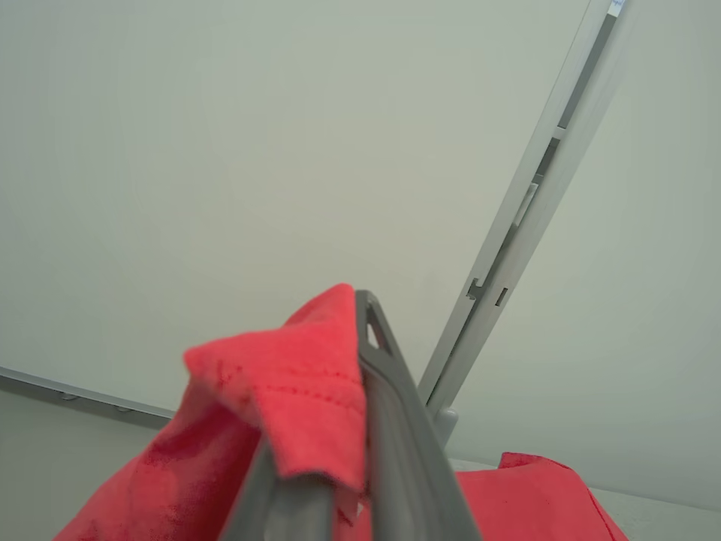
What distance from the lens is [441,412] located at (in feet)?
2.31

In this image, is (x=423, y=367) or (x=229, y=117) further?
(x=423, y=367)

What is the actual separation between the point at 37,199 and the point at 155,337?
287mm

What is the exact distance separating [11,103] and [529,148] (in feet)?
2.47

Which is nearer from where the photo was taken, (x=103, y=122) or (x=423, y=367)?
(x=103, y=122)

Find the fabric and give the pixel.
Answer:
[303,376]

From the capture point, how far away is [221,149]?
523 mm

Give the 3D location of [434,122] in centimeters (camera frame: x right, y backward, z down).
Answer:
(10.5, -52.9, -21.2)

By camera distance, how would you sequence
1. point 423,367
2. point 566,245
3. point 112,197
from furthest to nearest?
point 423,367 → point 566,245 → point 112,197

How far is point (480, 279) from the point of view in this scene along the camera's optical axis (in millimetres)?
629

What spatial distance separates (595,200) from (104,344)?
2.815 feet

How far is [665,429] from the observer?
0.76 meters

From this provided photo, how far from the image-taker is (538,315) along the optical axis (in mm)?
653

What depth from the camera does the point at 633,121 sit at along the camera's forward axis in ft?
1.77

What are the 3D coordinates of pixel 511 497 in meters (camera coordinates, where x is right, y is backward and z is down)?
(0.121, -0.297, 0.181)

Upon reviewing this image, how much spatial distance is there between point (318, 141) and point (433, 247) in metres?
0.24

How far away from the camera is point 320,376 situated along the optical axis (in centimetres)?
7.5

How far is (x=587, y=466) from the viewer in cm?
78.3
